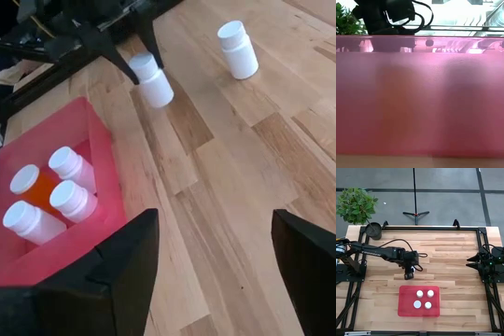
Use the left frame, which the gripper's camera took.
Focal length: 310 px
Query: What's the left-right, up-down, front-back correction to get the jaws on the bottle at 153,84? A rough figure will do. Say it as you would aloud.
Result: six centimetres left, two centimetres up, thirty-three centimetres forward
